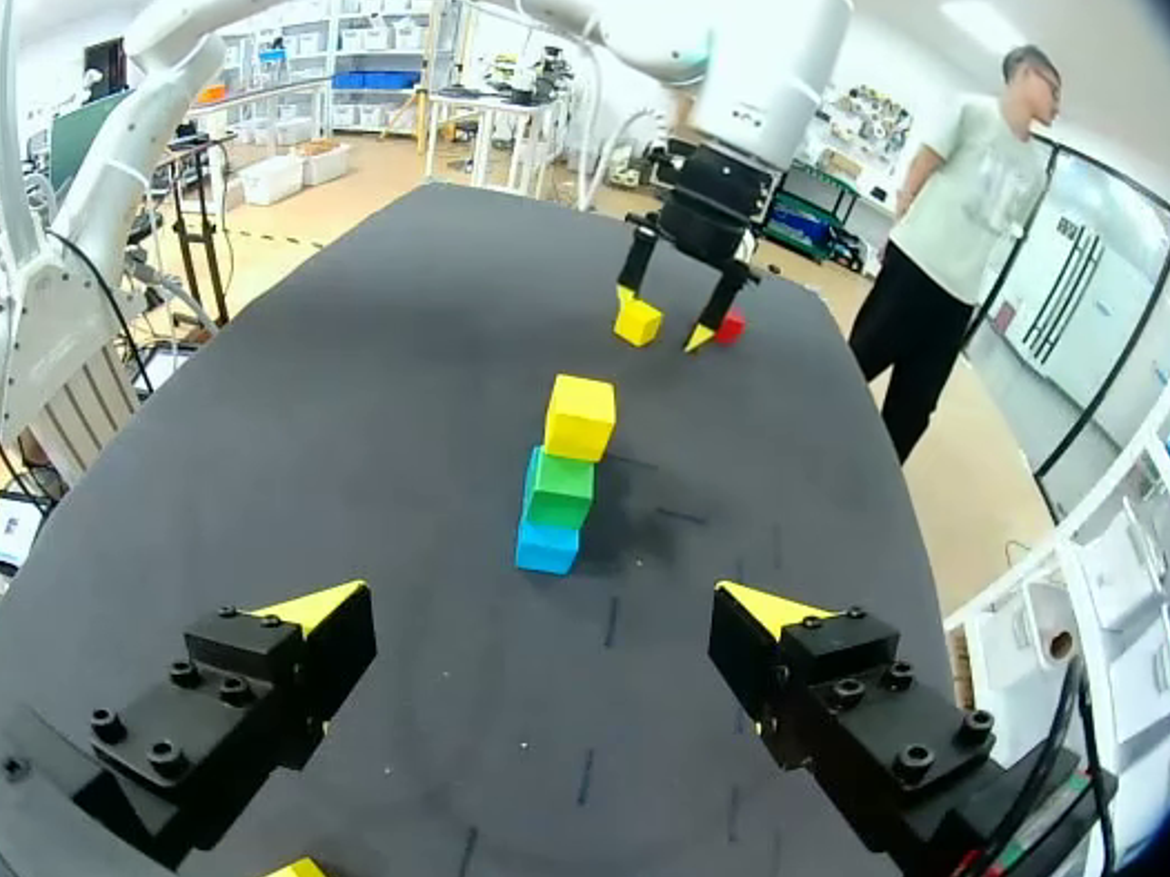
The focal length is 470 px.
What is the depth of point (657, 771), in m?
0.185
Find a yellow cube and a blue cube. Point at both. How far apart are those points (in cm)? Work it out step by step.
Yellow cube: at (581, 406), depth ≈ 23.1 cm
Blue cube: at (548, 550), depth ≈ 24.6 cm
Gap across the image ≈ 7.8 cm
Depth gap = 24.6 − 23.1 = 1.5 cm
Total distance = √(gap across the image² + depth gap²) = √(7.8² + 1.5²) = 7.9 cm
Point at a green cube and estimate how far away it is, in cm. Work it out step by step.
Position in the image: (557, 484)
Opposite edges: (554, 526), (564, 457)
Apparent span = √((564 − 554)² + (526 − 457)²) = 70 px
Physical span ≈ 3.6 cm
Depth = focal length × physical span / apparent span = 470 × 3.6 / 70 = 24.2 cm
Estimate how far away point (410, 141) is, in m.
3.655
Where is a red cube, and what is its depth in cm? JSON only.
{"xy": [739, 323], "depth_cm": 46.5}
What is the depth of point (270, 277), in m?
1.805
